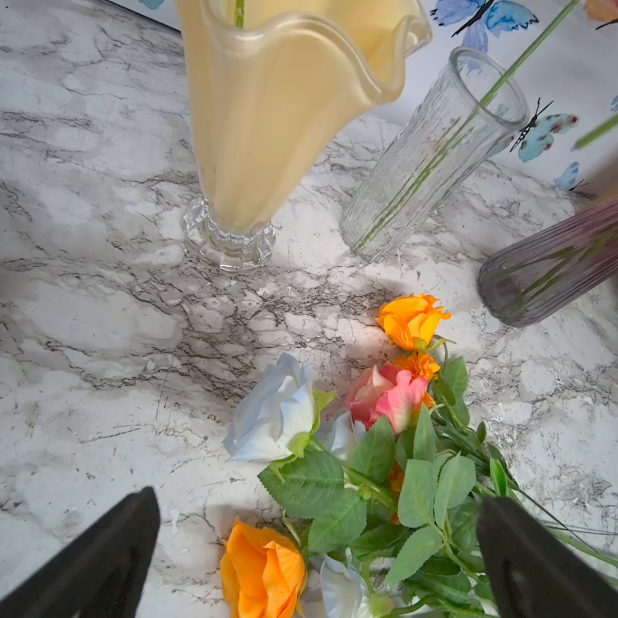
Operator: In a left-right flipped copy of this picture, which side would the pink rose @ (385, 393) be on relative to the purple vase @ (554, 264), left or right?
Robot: right
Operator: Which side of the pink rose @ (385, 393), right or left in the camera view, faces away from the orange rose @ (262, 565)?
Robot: right
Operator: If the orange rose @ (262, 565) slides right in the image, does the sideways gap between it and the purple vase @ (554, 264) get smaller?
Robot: yes
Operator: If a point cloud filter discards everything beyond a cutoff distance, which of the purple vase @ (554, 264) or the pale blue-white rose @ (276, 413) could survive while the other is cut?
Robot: the pale blue-white rose
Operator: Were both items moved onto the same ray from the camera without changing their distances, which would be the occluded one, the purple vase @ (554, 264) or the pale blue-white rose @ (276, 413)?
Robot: the purple vase
